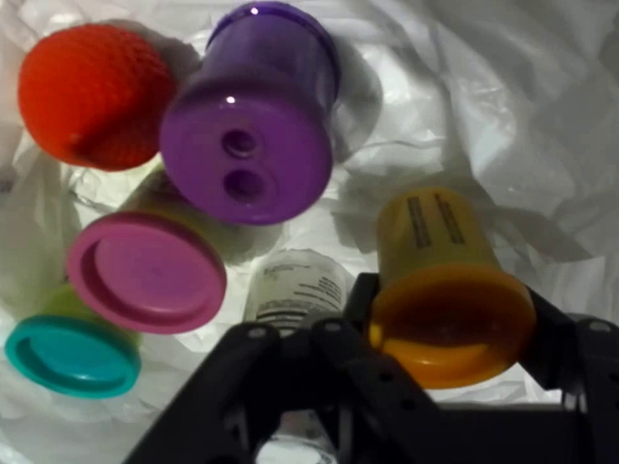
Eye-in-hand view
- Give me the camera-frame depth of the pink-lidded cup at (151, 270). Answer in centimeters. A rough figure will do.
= 16
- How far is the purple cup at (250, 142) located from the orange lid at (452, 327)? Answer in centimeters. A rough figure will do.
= 8
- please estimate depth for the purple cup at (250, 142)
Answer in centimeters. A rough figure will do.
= 12
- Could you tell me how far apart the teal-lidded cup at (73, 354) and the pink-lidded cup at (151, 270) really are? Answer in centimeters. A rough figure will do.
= 7
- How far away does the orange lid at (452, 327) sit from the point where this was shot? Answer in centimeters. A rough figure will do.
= 14
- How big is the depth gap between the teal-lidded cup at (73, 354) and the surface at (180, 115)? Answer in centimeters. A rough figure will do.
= 8
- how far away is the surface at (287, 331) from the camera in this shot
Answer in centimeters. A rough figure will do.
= 19
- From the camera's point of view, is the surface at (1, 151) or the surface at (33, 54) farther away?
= surface at (1, 151)
